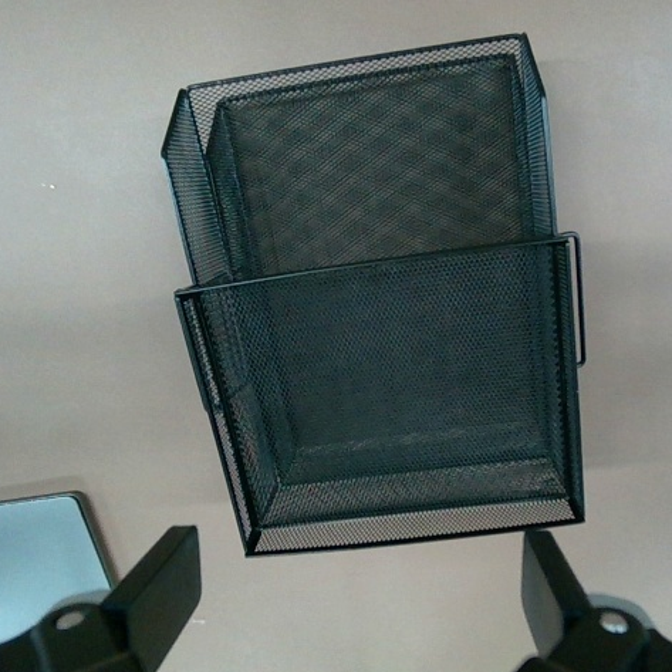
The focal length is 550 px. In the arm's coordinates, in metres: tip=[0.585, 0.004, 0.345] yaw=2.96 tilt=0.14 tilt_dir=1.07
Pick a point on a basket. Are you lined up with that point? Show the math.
Basket: at (381, 334)
Where the gripper would land: (403, 314)
Error right in the picture ≈ -0.020 m
Error up in the picture ≈ -0.019 m
Picture right, in the arm's axes = (cos(yaw), sin(yaw)) = (cos(2.96), sin(2.96)) = (-0.984, 0.181)
Picture up, in the arm's axes = (-sin(yaw), cos(yaw)) = (-0.181, -0.984)
Move = error right × picture right + error up × picture up = -0.020 × (-0.984, 0.181) + (-0.019) × (-0.181, -0.984) = (0.023, 0.015) m
Target = tip + move = (0.585, 0.004) + (0.023, 0.015) = (0.608, 0.019) m
Distance to move = √(0.023² + 0.015²) = 0.027 m
Lined up (within 0.02 m)? 0.027 ≥ 0.02, so no
